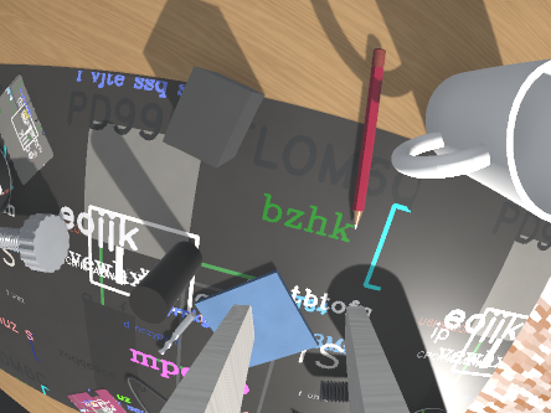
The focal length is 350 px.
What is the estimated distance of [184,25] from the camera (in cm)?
21.3

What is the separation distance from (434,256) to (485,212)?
5.1 centimetres

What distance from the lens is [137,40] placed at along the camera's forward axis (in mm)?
219

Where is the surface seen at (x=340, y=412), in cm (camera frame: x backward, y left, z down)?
(-29.3, -6.0, 20.1)

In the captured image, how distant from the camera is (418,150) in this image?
18.6 centimetres

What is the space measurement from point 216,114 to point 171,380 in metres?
0.262

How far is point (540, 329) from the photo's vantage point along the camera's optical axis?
1.001 m

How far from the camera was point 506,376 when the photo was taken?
1.080 metres

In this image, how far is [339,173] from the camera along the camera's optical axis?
229mm

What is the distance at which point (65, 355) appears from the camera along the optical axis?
0.322m

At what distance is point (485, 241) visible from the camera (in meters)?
0.227

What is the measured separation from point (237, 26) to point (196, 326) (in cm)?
23.6

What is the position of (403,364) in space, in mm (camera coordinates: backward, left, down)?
(-267, -111, 138)
